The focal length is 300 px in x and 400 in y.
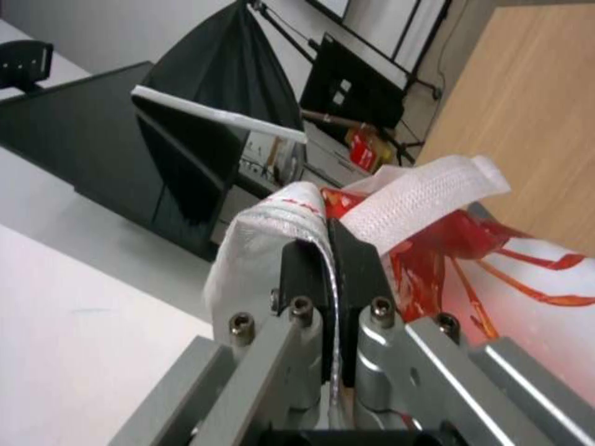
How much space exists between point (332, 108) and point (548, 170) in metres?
2.284

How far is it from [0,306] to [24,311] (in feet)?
0.185

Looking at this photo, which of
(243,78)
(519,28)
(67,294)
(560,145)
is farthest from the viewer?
(243,78)

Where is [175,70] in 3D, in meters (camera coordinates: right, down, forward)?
(-0.458, -0.431, 1.108)

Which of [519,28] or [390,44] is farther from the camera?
[390,44]

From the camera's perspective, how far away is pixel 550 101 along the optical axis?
0.428 m

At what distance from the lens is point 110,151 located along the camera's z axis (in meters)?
0.827

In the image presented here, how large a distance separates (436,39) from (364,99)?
68.6 centimetres

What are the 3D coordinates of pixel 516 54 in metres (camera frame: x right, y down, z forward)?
(0.381, -0.224, 0.517)

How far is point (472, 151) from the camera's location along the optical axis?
547 mm

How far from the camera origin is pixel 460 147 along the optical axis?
0.586 metres

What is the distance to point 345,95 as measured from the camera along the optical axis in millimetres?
2532

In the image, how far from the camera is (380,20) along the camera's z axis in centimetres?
245.3

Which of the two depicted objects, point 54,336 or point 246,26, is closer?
point 54,336

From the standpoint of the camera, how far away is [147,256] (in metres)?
0.917

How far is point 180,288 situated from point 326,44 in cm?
199.1

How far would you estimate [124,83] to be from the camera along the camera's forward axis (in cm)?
111.2

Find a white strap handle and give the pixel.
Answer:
[422,196]
